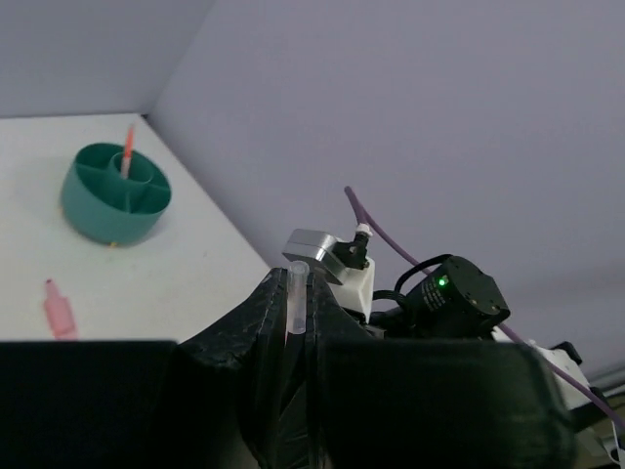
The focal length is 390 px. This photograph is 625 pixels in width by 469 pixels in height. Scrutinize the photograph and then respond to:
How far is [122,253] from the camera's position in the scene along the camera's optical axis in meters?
0.62

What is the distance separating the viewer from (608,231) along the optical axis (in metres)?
0.60

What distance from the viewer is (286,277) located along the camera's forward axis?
136 millimetres

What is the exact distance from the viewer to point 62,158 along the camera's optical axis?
65.1 cm

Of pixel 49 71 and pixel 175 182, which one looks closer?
pixel 49 71

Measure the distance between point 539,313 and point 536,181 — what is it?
0.801 ft

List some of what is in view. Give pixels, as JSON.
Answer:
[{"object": "thin translucent rod", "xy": [297, 276]}]

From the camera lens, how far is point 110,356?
3.4 centimetres

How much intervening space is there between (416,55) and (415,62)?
1.1cm

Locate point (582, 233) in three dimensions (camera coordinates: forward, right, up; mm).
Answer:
(618, 440, 8)

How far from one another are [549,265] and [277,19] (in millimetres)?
664

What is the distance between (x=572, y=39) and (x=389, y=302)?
538 millimetres

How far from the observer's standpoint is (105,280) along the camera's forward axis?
0.57 m

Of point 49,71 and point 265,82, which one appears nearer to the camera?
point 49,71

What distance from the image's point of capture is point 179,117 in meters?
0.87

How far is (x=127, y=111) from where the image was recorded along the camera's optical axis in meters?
0.84

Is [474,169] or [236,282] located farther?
[236,282]

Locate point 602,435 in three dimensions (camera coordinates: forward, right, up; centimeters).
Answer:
(65.2, 49.7, -33.8)
